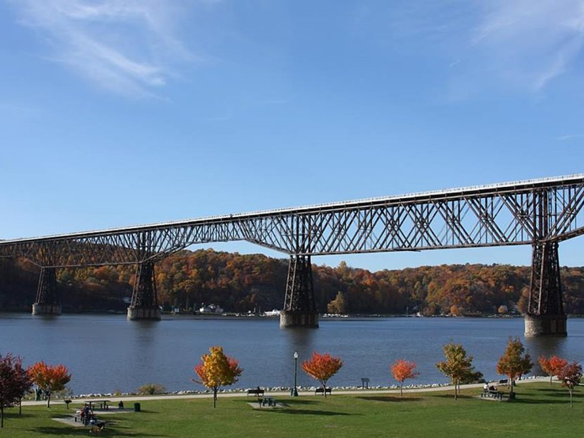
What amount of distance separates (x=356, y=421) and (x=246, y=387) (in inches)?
697

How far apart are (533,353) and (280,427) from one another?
4812cm

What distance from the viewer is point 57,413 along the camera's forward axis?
1383 inches

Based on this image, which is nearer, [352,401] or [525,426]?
[525,426]

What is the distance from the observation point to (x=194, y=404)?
38.8 meters

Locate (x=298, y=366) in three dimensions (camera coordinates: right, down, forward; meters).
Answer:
(0.50, 11.18, 62.54)

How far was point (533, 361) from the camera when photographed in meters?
66.1

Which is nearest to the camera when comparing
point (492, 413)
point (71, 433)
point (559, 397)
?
point (71, 433)

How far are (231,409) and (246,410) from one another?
0.69 meters

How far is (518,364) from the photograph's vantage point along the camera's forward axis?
150ft

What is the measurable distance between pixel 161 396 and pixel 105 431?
1184 centimetres

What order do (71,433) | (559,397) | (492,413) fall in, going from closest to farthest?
(71,433) → (492,413) → (559,397)

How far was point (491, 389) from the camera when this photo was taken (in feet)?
140

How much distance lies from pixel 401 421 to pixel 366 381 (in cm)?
1430

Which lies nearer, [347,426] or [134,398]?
[347,426]

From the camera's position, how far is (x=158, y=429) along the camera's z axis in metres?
31.3

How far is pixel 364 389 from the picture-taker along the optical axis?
1837 inches

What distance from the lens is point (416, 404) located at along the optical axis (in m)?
39.4

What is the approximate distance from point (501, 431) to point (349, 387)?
17683 millimetres

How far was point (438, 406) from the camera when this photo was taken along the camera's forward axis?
38.9 metres

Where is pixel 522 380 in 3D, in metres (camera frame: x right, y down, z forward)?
(14.59, 10.22, 52.26)

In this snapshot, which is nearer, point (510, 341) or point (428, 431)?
point (428, 431)

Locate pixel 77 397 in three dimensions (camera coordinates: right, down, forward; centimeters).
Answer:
(-1094, 912, 4186)
